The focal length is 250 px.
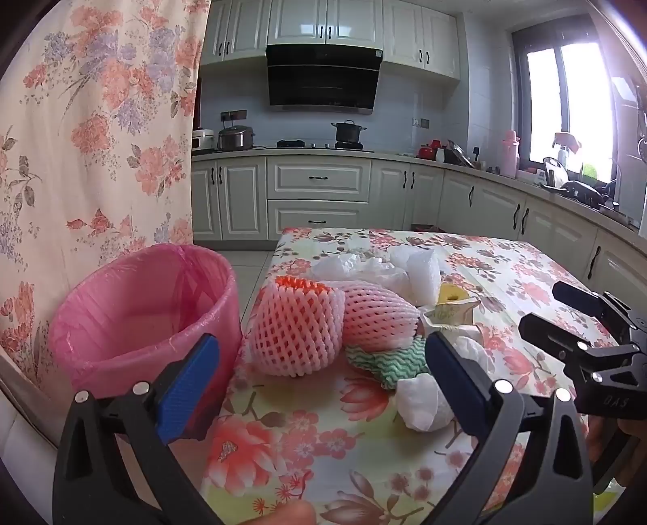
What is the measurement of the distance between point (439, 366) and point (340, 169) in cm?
170.5

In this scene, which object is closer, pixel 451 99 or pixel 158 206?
pixel 158 206

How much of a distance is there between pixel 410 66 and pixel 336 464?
2294mm

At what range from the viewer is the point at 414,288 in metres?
0.27

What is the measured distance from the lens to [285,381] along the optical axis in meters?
0.22

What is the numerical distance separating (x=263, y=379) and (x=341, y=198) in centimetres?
163.4

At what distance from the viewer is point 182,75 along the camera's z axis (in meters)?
0.43

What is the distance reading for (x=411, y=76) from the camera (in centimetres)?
163.8

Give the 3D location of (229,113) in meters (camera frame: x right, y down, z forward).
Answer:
(-0.843, -1.399, 1.865)

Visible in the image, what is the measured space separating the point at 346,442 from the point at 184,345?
14.9 cm

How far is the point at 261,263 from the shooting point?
5.698 feet

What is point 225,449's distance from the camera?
0.494ft

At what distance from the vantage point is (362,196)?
1726 mm

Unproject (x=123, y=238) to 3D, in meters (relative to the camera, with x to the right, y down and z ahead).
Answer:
(-0.368, -0.051, 0.352)

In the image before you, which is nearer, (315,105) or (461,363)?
(461,363)

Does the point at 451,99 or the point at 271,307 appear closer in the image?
the point at 271,307

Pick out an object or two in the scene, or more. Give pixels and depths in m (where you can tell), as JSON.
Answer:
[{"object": "green wavy cloth", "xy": [387, 361], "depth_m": 0.206}, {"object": "pink-lined bin", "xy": [137, 318], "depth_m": 0.307}, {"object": "floral curtain", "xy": [93, 141]}]

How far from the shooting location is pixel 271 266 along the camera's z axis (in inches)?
16.77
